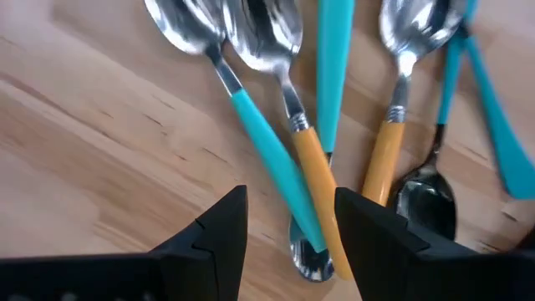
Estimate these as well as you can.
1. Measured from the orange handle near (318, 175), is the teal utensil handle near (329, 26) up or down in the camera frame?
Up
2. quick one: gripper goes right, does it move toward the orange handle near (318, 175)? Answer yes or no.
Yes
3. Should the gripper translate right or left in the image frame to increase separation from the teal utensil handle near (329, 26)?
Left
